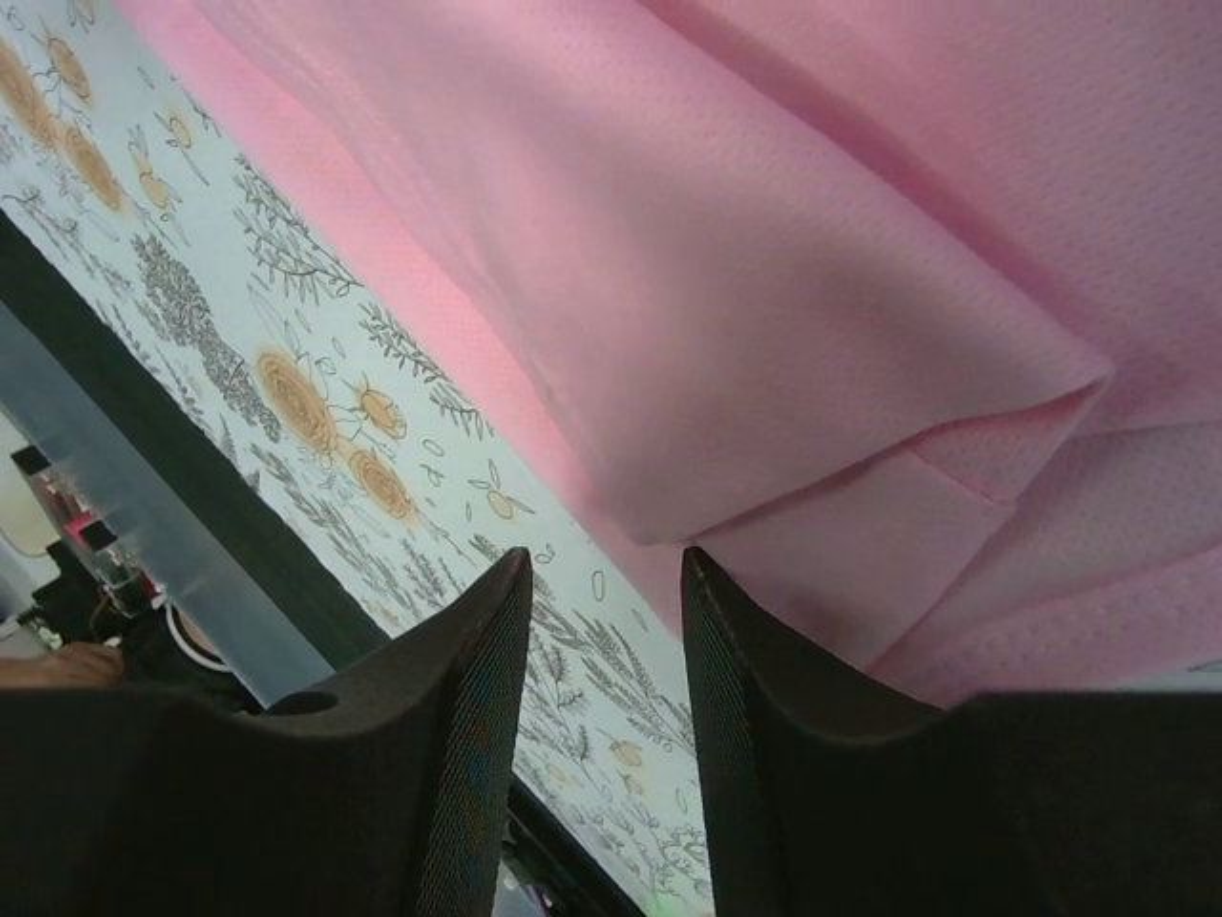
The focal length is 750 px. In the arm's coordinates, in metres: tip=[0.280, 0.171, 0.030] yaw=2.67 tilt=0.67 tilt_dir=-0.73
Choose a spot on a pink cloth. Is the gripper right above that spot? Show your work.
Pink cloth: at (846, 281)
Spot straight below the gripper: (628, 540)
Offset right in the image ≈ 0.037 m
Offset up in the image ≈ 0.071 m
Image right, in the arm's axes = (cos(yaw), sin(yaw)) = (cos(2.67), sin(2.67)) = (-0.891, 0.454)
Image up, in the arm's axes = (-sin(yaw), cos(yaw)) = (-0.454, -0.891)
Move = offset right * image right + offset up * image up = 0.037 * (-0.891, 0.454) + 0.071 * (-0.454, -0.891) = (-0.065, -0.046) m
New position = tip + move = (0.280, 0.171) + (-0.065, -0.046) = (0.215, 0.125) m
Distance to move = sqrt((-0.065)^2 + (-0.046)^2) = 0.080 m
Lined up (within 0.02 m)? 0.080 >= 0.02, so no
